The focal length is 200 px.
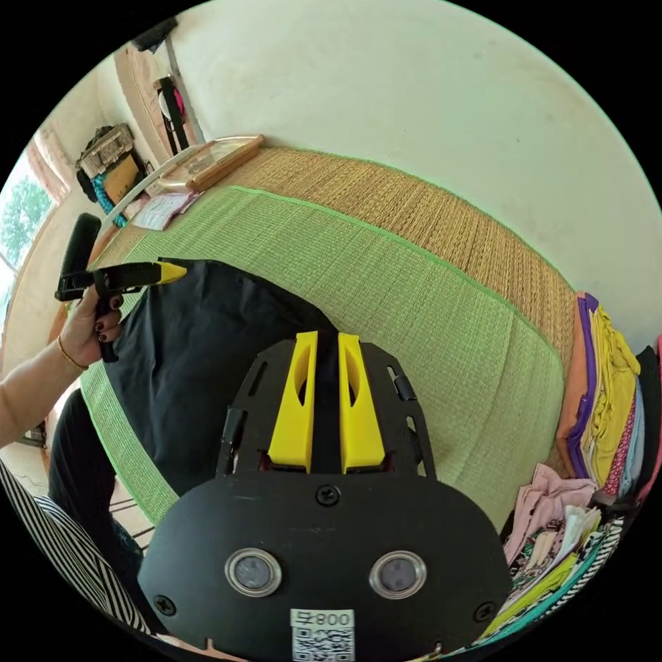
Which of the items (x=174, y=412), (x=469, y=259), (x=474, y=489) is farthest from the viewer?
(x=469, y=259)

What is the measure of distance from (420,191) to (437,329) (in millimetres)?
398

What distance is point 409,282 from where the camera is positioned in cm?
34.5

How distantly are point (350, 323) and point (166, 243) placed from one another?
581 millimetres

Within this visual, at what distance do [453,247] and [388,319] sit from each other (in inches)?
9.53

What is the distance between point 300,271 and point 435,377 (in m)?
0.297

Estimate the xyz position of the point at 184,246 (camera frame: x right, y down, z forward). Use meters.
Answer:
(-0.387, -0.229, 0.422)

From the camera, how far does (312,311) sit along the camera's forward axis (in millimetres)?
323

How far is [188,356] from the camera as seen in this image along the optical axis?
30.7 cm

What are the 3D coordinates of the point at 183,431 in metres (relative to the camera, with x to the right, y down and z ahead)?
(-0.253, 0.167, 0.260)

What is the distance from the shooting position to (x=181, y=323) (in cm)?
33.1

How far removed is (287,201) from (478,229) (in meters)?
0.489

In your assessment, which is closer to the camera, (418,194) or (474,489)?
(474,489)

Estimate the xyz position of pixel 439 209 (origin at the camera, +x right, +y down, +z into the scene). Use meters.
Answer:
(0.271, -0.307, 0.412)

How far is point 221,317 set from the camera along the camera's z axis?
32.9 cm

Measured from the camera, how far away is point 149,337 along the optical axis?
0.320 meters

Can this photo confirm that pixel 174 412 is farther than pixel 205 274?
No

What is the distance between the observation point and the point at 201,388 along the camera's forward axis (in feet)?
0.941

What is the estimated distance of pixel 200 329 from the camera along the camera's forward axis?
0.325m

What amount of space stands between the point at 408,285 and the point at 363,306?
95mm

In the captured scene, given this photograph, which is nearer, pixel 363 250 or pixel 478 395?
pixel 478 395

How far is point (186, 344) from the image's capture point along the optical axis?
0.317 m

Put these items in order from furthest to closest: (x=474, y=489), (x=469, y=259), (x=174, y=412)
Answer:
(x=469, y=259) → (x=174, y=412) → (x=474, y=489)
